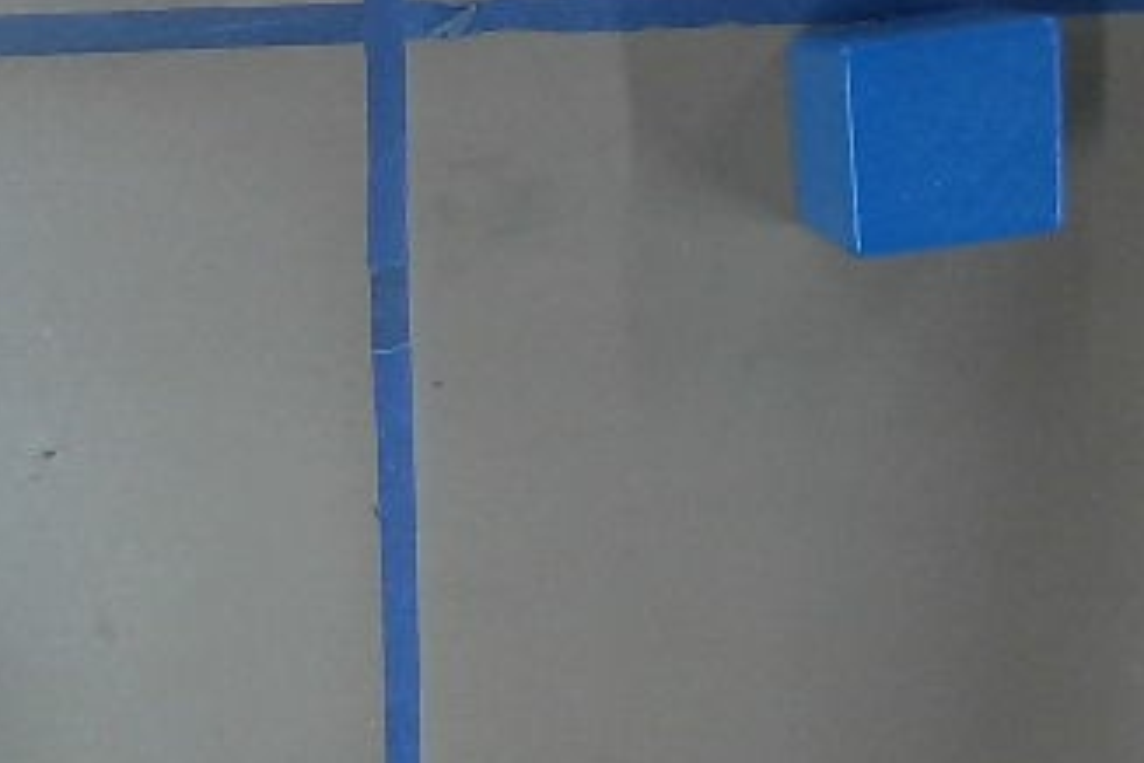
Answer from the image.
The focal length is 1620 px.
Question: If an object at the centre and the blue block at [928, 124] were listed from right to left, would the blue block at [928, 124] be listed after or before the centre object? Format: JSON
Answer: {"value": "before"}

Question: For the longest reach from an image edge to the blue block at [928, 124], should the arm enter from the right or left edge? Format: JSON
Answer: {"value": "left"}

